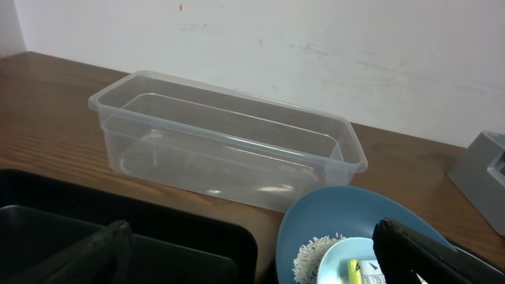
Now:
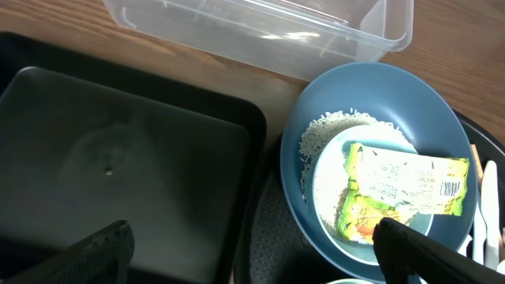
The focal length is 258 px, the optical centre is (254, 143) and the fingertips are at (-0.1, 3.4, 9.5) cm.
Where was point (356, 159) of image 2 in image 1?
[357, 280]
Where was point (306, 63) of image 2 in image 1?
[281, 195]
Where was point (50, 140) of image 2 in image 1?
out of view
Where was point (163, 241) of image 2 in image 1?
out of view
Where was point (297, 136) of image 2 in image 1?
[290, 263]
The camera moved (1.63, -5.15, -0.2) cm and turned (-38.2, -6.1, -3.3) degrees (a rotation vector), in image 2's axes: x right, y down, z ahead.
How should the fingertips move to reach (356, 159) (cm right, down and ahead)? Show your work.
In image 1: (357, 280)
Lens distortion: small
With the camera's turn undone = (357, 280) rotated by (38.2, 6.1, 3.3) degrees = (374, 104)
Parallax in y = 104 - 159 = -55 px
Pixels from centre = 104 - 143 = -39 px
Depth = (focal length * move down - pixels from centre * move ahead) / parallax = (258 * (-5.15) - (-39) * (-0.2)) / (-55) = (-1328.7 - 7.8) / (-55) = -1336.5 / (-55) = 24.3 cm
Right of the camera = (x - centre x) * depth / focal length = (356 - 254) * 24.3 / 258 = 9.6 cm
Down from the camera = (y - centre y) * depth / focal length = (159 - 143) * 24.3 / 258 = 1.5 cm
Offset = (right, down, depth) - fingertips = (9.6, 1.5, 24.3) - (-0.1, 3.4, 9.5) = (9.7, -1.9, 14.8) cm
Between the fingers? no
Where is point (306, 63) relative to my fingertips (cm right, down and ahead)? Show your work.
In image 1: (281, 195)
Lens distortion: small
With the camera's turn undone = (281, 195) rotated by (38.2, 6.1, 3.3) degrees = (316, 15)
Parallax in y = 15 - 63 = -48 px
Pixels from centre = 15 - 143 = -128 px
Depth = (focal length * move down - pixels from centre * move ahead) / parallax = (258 * (-5.15) - (-128) * (-0.2)) / (-48) = (-1328.7 - 25.6) / (-48) = -1354.3 / (-48) = 28.2 cm
Right of the camera = (x - centre x) * depth / focal length = (306 - 254) * 28.2 / 258 = 5.7 cm
Down from the camera = (y - centre y) * depth / focal length = (63 - 143) * 28.2 / 258 = -8.7 cm
Offset = (right, down, depth) - fingertips = (5.7, -8.7, 28.2) - (-0.1, 3.4, 9.5) = (5.8, -12.1, 18.7) cm
Between the fingers? no
